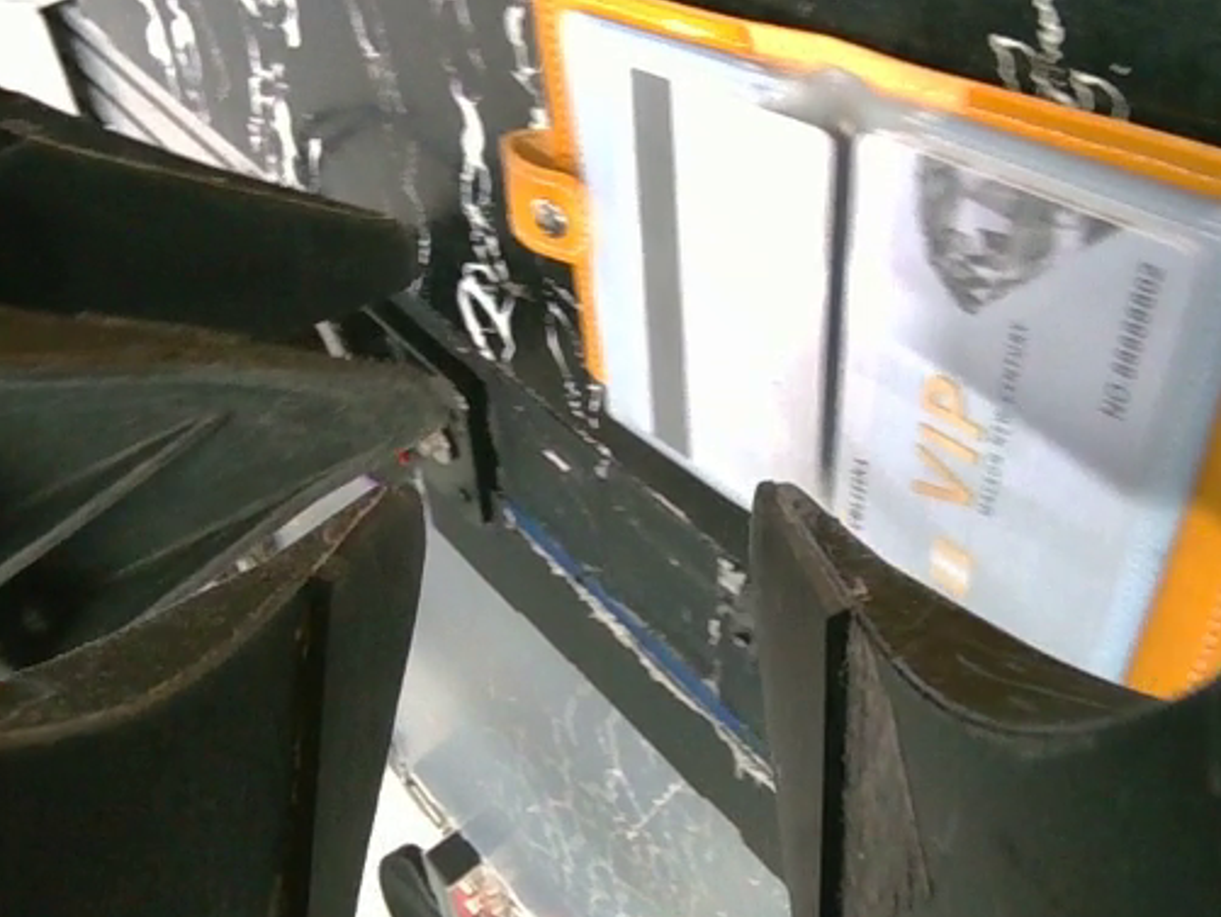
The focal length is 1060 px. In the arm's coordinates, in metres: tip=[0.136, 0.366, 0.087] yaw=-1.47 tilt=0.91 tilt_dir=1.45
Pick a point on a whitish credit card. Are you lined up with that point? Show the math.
Whitish credit card: at (1051, 285)
Spot straight below the gripper: (869, 338)
Offset right in the picture ≈ 0.029 m
Offset up in the picture ≈ 0.027 m
Picture right, in the arm's axes = (cos(yaw), sin(yaw)) = (cos(-1.47), sin(-1.47)) = (0.101, -0.995)
Picture up, in the arm's axes = (-sin(yaw), cos(yaw)) = (0.995, 0.101)
Move = offset right × picture right + offset up × picture up = 0.029 × (0.101, -0.995) + 0.027 × (0.995, 0.101) = (0.030, -0.026) m
New position = tip + move = (0.136, 0.366) + (0.030, -0.026) = (0.166, 0.340) m
Distance to move = √(0.030² + (-0.026)²) = 0.040 m
Lined up (within 0.02 m)? 0.040 ≥ 0.02, so no
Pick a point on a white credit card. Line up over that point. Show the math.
White credit card: at (706, 169)
Spot straight below the gripper: (869, 338)
Offset right in the picture ≈ -0.037 m
Offset up in the picture ≈ 0.018 m
Picture right, in the arm's axes = (cos(yaw), sin(yaw)) = (cos(-1.47), sin(-1.47)) = (0.101, -0.995)
Picture up, in the arm's axes = (-sin(yaw), cos(yaw)) = (0.995, 0.101)
Move = offset right × picture right + offset up × picture up = -0.037 × (0.101, -0.995) + 0.018 × (0.995, 0.101) = (0.014, 0.039) m
New position = tip + move = (0.136, 0.366) + (0.014, 0.039) = (0.150, 0.405) m
Distance to move = √(0.014² + 0.039²) = 0.041 m
Already lined up (within 0.02 m)? 0.041 ≥ 0.02, so no
